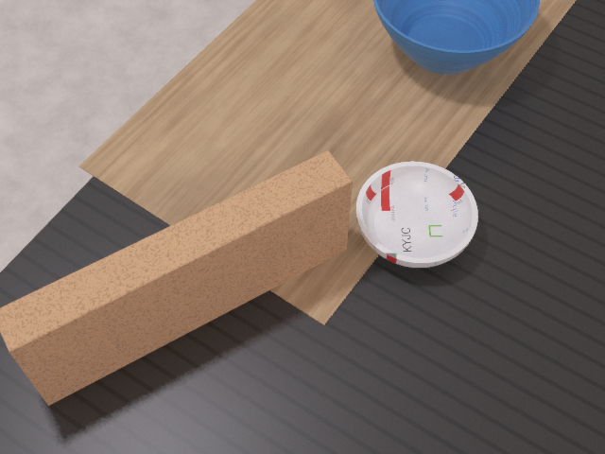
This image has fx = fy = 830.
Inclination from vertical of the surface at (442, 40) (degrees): 90
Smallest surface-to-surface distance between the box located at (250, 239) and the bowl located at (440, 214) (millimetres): 11
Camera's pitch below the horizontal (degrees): 58
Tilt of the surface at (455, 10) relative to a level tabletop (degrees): 54
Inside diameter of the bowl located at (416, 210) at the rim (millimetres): 88
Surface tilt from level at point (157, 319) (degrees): 90
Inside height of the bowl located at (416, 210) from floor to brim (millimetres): 21
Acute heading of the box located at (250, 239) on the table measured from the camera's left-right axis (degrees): 31
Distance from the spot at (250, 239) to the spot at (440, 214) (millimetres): 185
